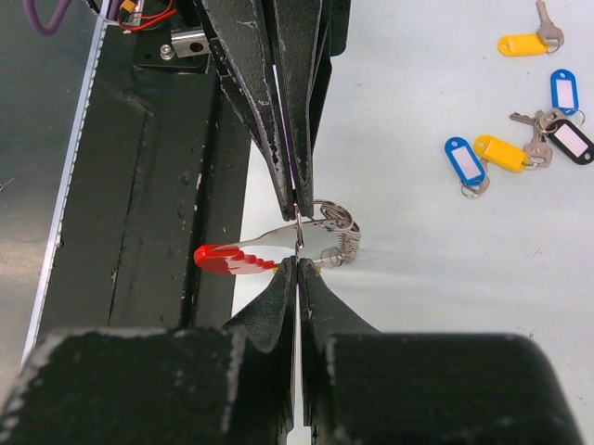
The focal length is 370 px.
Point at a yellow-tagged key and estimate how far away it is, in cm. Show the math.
Location: (497, 152)
Edges: (474, 141), (525, 164)
Size in pixels = √((525 − 474)² + (164 − 141)²) = 56 px
True size ≈ 4.8 cm
Depth = focal length × true size ÷ size in pixels = 370 × 4.8 ÷ 56 = 31.7 cm
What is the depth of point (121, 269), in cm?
31.2
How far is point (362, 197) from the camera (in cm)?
32.2
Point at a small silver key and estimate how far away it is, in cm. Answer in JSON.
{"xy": [551, 36], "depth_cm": 34.4}
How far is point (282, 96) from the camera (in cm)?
12.1
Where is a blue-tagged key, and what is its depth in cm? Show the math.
Location: (563, 83)
Edges: (551, 94), (576, 91)
Size in pixels = √((576 − 551)² + (94 − 91)²) = 25 px
True size ≈ 2.2 cm
Depth = focal length × true size ÷ size in pixels = 370 × 2.2 ÷ 25 = 32.6 cm
